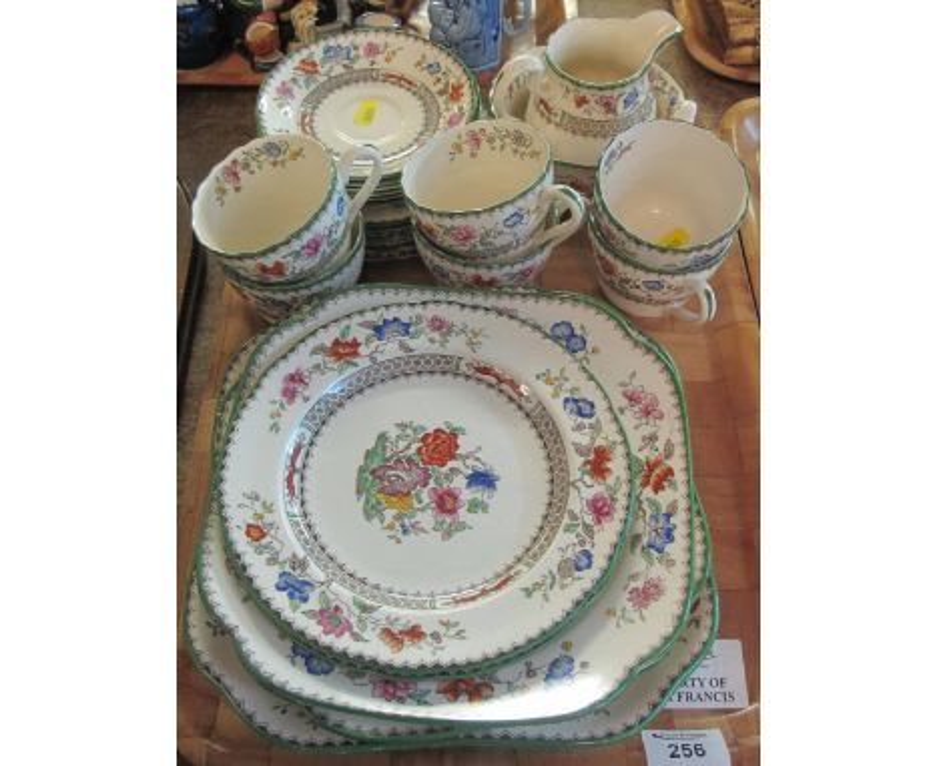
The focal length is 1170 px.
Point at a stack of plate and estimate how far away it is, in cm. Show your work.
Pixel: (452, 526)
Edge pixels: (199, 550), (697, 506)
Span in pixels = √((697 - 199)² + (550 - 506)²) = 500 px
True span ≈ 22.5 cm
Distance from the camera = focal length × true span / span in pixels = 1170 × 22.5 / 500 = 52.6 cm
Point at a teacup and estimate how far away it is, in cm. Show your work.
Pixel: (279, 205)
Edge pixels: (199, 239), (380, 167)
Span in pixels = √((380 - 199)² + (239 - 167)²) = 195 px
True span ≈ 10.0 cm
Distance from the camera = focal length × true span / span in pixels = 1170 × 10.0 / 195 = 60.0 cm
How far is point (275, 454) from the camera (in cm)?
54.1
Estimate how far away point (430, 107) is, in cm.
67.8
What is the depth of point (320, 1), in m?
0.796
